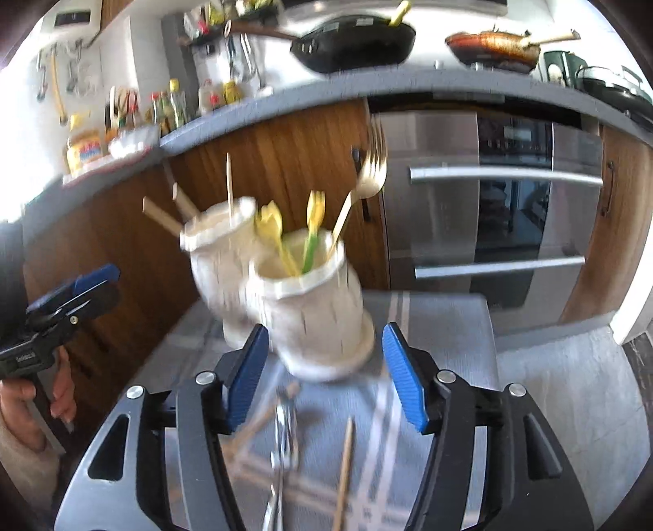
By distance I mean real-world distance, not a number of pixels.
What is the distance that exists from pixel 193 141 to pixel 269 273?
40.3cm

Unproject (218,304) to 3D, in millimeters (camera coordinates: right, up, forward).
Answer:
(-100, -35, 223)

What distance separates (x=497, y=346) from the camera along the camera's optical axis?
0.640 metres

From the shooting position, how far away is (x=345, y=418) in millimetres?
192

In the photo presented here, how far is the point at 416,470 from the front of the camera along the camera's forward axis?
0.136 m

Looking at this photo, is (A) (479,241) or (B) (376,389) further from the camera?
(A) (479,241)

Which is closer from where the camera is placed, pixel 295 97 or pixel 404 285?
pixel 295 97

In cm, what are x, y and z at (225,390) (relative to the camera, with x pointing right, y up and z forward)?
(-3.1, -3.9, 6.8)

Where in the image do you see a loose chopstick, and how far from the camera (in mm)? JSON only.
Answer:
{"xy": [345, 470], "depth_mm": 150}

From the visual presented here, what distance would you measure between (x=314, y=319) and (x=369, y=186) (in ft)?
0.351

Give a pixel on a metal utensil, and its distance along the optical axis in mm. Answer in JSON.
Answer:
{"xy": [284, 446], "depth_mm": 177}

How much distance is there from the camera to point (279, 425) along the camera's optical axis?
0.196 meters

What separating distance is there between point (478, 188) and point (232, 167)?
49.9 centimetres

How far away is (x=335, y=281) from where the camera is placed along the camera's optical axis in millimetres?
185

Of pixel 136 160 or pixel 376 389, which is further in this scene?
pixel 136 160

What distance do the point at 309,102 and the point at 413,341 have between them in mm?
387

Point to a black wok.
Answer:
(352, 45)

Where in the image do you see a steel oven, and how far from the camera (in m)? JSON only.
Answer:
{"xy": [507, 213], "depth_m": 0.415}

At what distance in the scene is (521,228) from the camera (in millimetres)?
424

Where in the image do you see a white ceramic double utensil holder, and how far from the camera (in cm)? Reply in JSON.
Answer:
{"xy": [286, 295], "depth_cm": 17.2}

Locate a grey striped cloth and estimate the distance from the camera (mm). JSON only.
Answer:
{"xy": [441, 327], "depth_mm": 246}

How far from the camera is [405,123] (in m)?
0.370

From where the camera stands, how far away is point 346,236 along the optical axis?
521 mm
